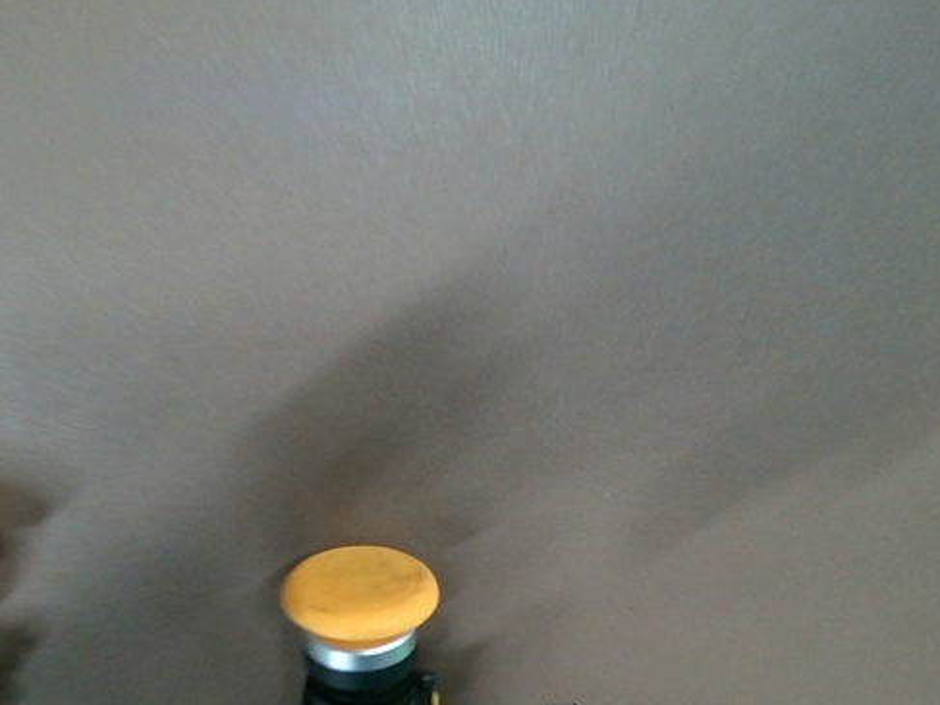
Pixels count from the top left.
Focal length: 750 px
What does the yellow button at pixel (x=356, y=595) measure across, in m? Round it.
0.03 m
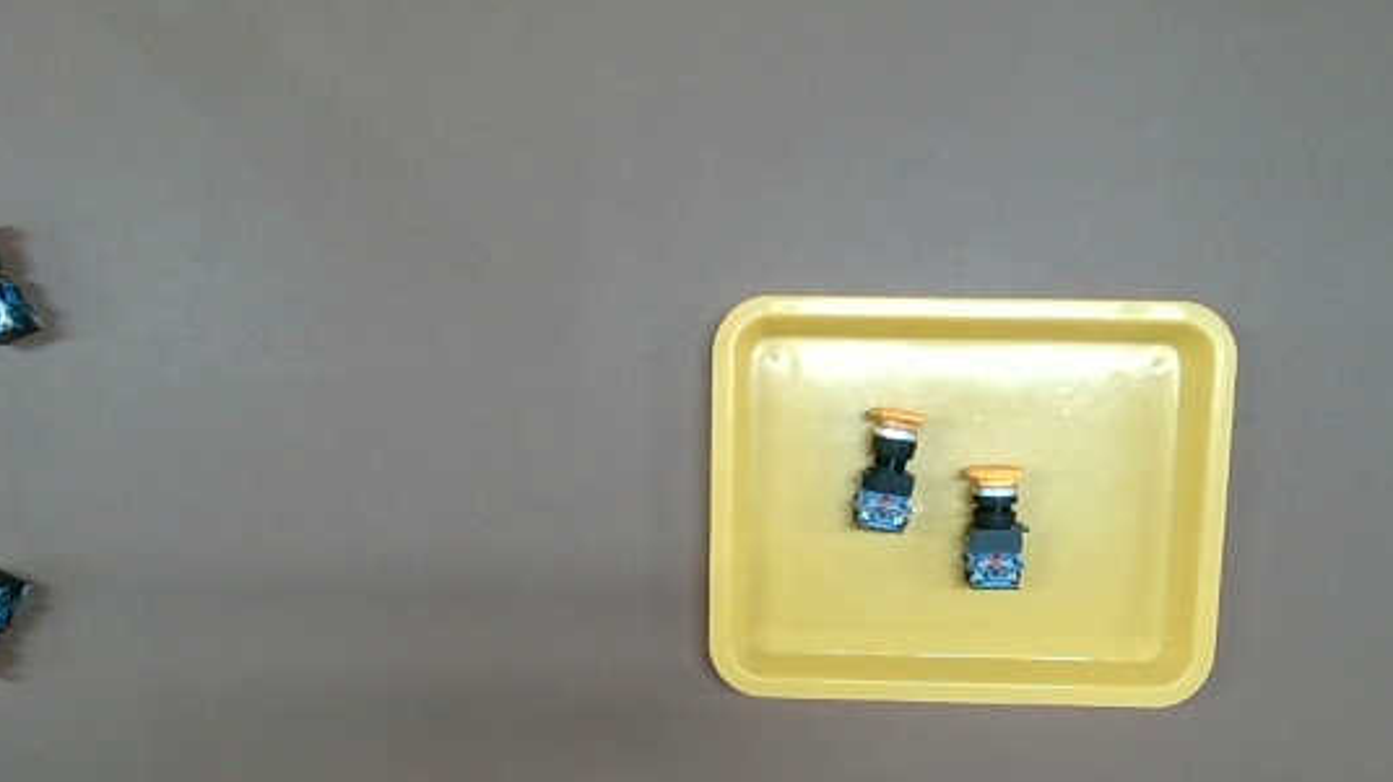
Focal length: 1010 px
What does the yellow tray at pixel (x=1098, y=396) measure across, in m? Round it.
0.33 m
